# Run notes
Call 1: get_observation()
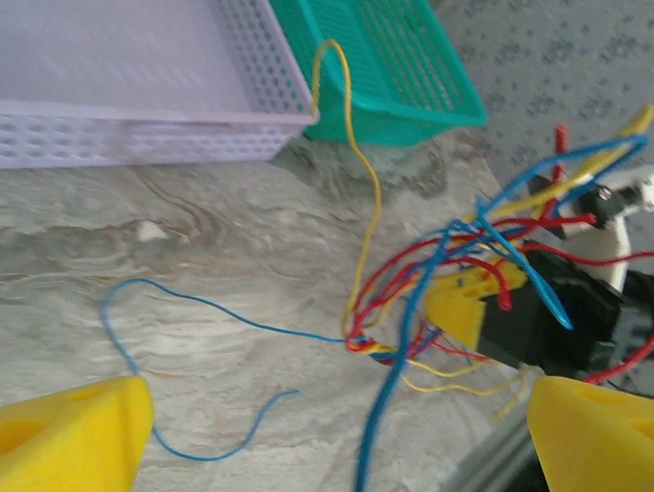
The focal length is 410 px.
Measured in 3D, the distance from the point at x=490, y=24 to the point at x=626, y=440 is 84 cm.
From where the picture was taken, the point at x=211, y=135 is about 34 cm away.
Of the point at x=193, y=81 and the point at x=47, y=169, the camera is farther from the point at x=193, y=81.
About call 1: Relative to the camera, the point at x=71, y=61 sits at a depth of 35 cm.
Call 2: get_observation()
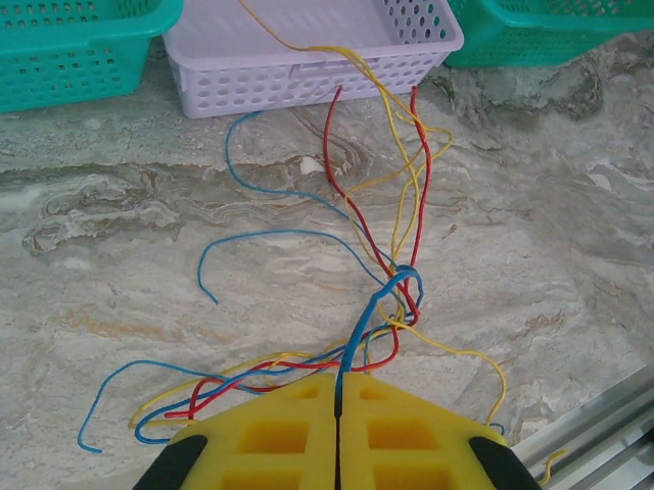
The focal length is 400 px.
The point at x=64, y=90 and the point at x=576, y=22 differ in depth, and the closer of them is the point at x=64, y=90.
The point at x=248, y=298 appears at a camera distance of 31 cm.
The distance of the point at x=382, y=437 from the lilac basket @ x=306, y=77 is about 31 cm.
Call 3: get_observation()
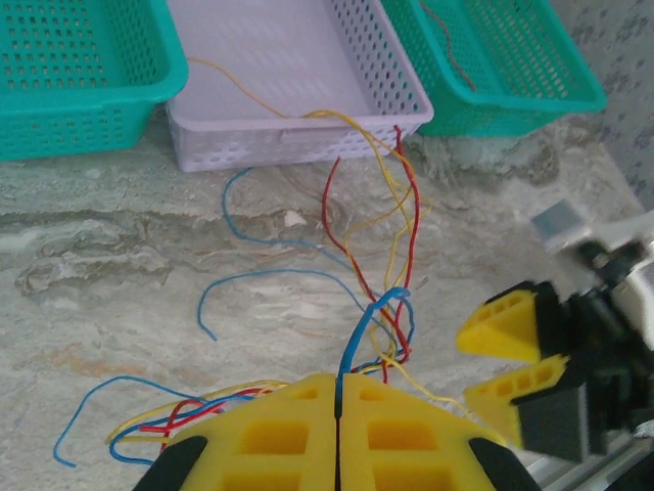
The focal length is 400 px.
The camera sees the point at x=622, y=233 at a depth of 20 cm.
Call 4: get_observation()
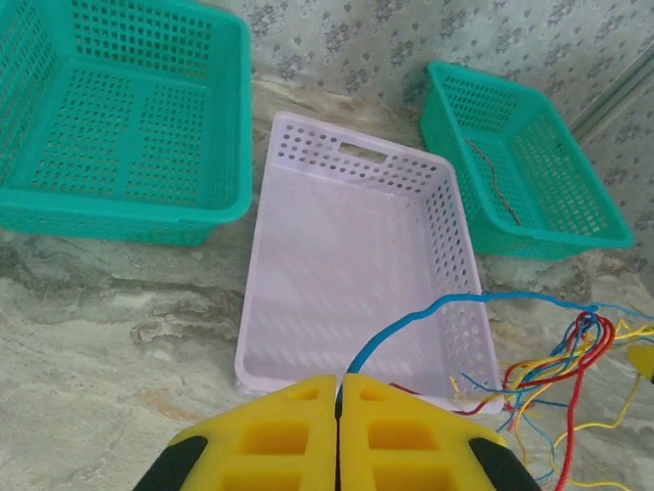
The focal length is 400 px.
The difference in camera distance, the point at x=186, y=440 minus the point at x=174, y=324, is -33 cm.
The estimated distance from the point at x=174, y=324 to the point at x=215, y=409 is 9 cm.
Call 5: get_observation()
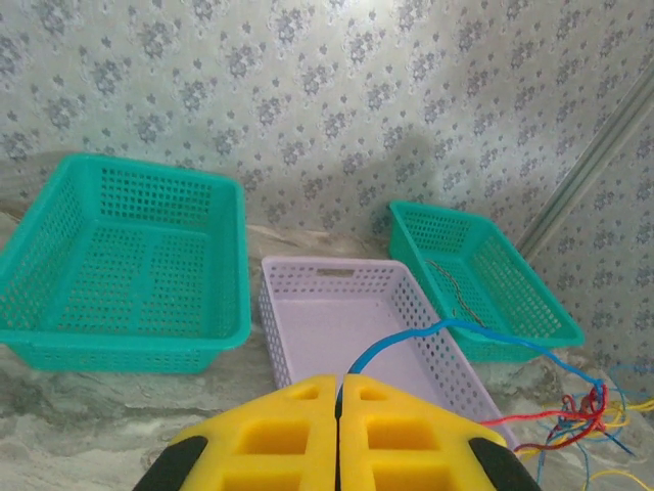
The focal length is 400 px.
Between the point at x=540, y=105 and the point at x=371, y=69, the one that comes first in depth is the point at x=371, y=69.
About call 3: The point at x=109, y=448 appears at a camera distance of 27 cm.
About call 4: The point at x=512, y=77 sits 74 cm from the camera.
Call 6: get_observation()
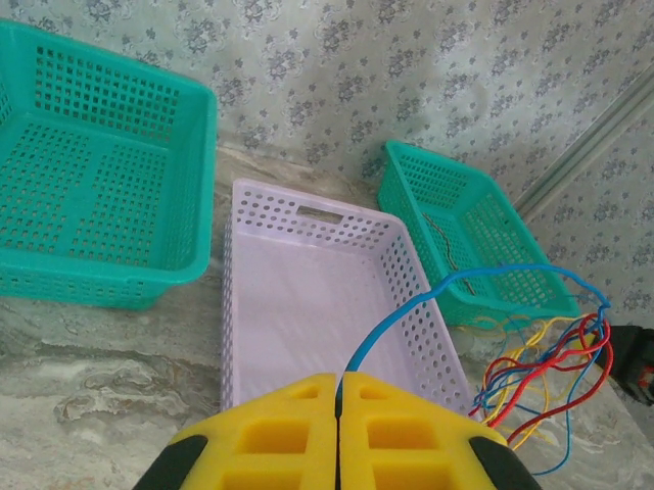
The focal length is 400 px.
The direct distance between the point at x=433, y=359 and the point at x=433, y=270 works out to 12 cm.
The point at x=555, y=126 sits 80 cm from the camera.
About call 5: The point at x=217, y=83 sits 60 cm from the camera.
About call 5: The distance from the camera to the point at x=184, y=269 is 63 cm.
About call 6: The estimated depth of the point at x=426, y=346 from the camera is 48 cm.
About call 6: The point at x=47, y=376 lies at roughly 34 cm from the camera.
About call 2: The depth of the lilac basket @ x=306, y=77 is 33 cm.
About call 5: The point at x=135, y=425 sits 43 cm from the camera.
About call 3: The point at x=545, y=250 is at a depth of 51 cm.
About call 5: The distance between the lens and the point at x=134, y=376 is 47 cm.
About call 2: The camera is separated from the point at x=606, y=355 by 40 cm.
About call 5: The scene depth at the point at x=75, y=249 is 58 cm.
